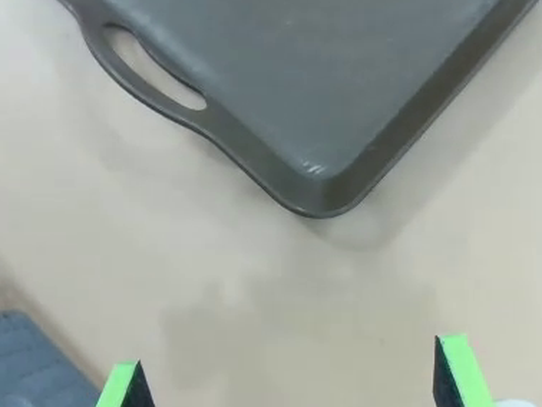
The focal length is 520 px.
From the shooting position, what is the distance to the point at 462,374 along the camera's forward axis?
0.366ft

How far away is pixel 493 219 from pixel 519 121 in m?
0.064

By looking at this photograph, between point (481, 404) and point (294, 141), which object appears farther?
point (294, 141)

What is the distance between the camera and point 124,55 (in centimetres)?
31.4

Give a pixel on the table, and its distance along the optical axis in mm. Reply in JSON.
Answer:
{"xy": [281, 268], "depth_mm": 303}

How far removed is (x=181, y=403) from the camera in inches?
11.98

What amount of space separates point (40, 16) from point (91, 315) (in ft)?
0.687

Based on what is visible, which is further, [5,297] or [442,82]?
[5,297]

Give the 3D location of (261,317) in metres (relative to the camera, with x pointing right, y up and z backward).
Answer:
(-0.005, -0.067, -0.303)

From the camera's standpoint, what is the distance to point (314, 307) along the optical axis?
0.987ft

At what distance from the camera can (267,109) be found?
305 millimetres

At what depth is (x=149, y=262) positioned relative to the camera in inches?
12.21

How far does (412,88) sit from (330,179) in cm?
7.5

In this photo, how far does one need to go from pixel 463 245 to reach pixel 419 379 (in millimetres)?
84

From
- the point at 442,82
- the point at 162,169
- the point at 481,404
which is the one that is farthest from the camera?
the point at 162,169

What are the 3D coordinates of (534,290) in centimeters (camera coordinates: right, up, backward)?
(16.3, -5.2, -29.1)

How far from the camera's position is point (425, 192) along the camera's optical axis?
0.299 metres

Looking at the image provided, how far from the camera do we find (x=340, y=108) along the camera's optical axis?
301 millimetres
